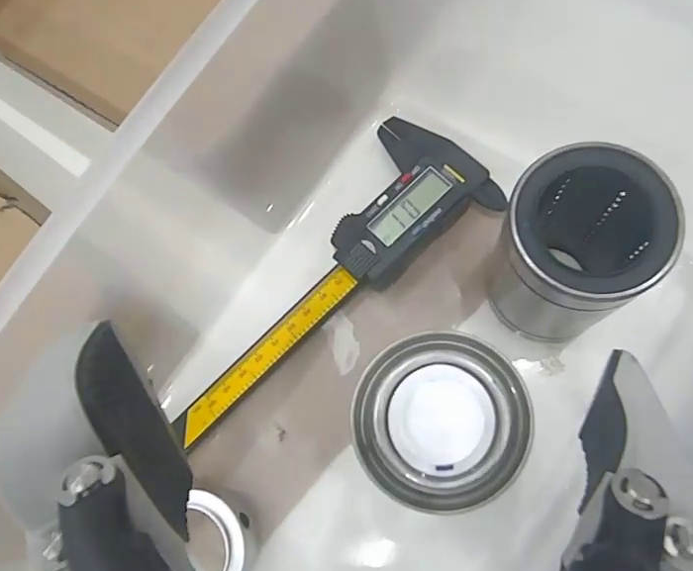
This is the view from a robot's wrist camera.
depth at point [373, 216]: 0.215 m.
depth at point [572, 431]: 0.186 m.
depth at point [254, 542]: 0.196 m.
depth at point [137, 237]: 0.168 m.
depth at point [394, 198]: 0.216 m.
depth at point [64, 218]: 0.147 m.
